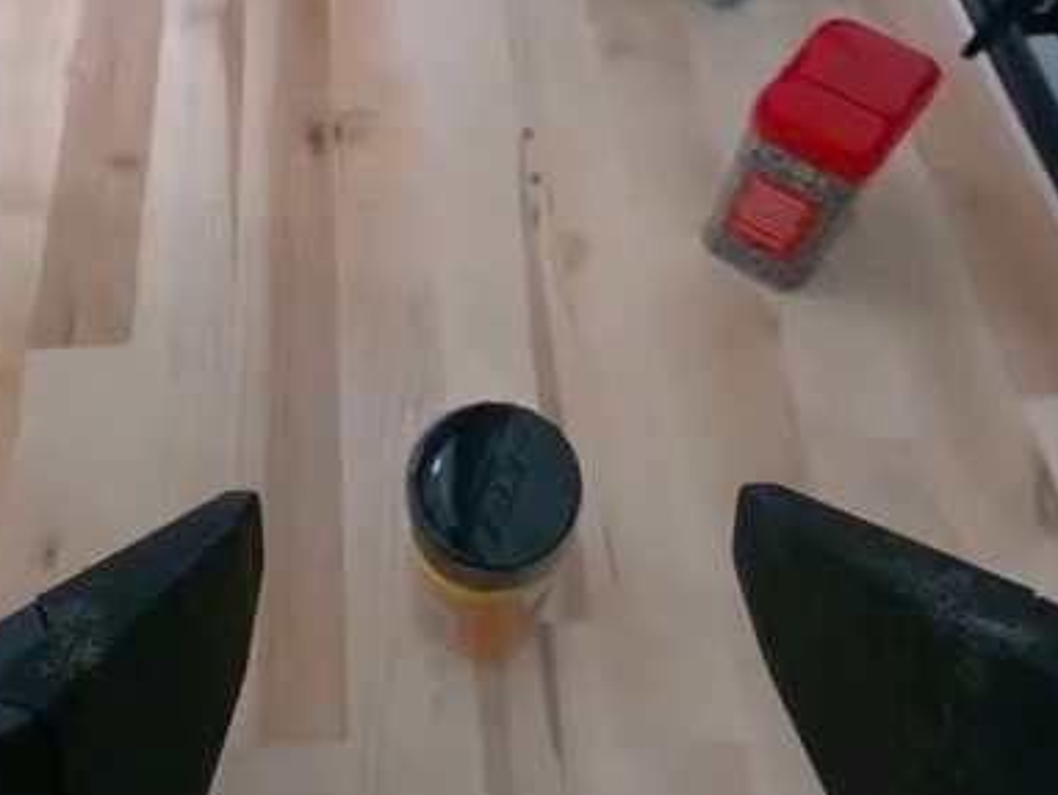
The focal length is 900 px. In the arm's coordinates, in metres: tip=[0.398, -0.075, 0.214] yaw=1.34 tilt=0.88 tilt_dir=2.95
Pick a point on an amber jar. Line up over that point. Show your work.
Amber jar: pixel (491, 466)
Where the gripper would land: (475, 756)
Offset right in the picture ≈ 0.005 m
Offset up in the picture ≈ 0.054 m
Picture right, in the arm's axes = (cos(yaw), sin(yaw)) = (cos(1.34), sin(1.34)) = (0.229, 0.973)
Picture up, in the arm's axes = (-sin(yaw), cos(yaw)) = (-0.973, 0.229)
Move = offset right × picture right + offset up × picture up = 0.005 × (0.229, 0.973) + 0.054 × (-0.973, 0.229) = (-0.051, 0.017) m
New position = tip + move = (0.398, -0.075) + (-0.051, 0.017) = (0.347, -0.058) m
Distance to move = √((-0.051)² + 0.017²) = 0.054 m
Lined up before moving (within 0.02 m)? 0.054 ≥ 0.02, so no
